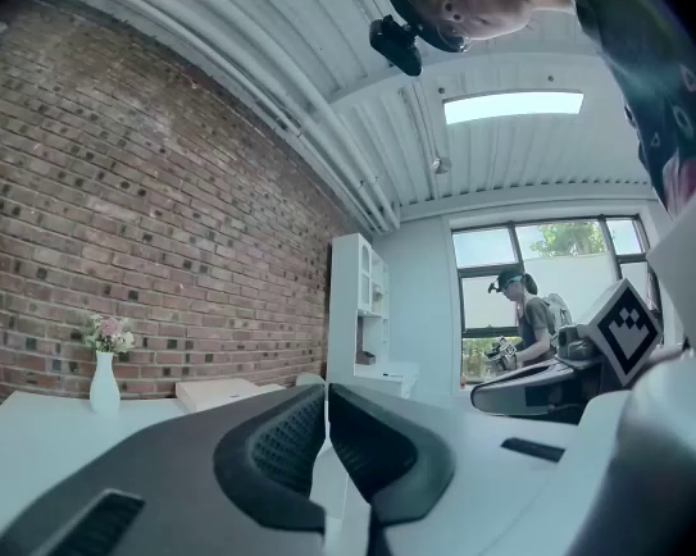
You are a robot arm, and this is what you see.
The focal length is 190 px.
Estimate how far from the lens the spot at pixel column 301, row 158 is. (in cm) approximately 164.8 cm
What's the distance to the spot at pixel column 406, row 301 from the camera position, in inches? approximately 103.3 in
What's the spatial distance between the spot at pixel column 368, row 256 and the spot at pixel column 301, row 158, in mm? approximately 1142 mm
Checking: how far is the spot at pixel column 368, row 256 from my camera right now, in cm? approximately 189.4 cm
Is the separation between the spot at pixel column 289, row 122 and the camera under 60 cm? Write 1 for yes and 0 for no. 0
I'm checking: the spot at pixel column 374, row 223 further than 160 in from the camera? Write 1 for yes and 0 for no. 0
